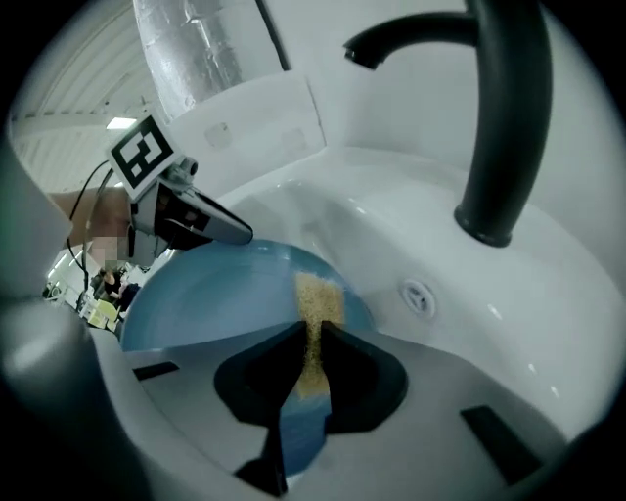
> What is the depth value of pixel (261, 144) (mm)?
309 mm
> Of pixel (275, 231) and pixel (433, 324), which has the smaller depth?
pixel (433, 324)
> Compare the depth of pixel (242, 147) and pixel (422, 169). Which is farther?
pixel (242, 147)
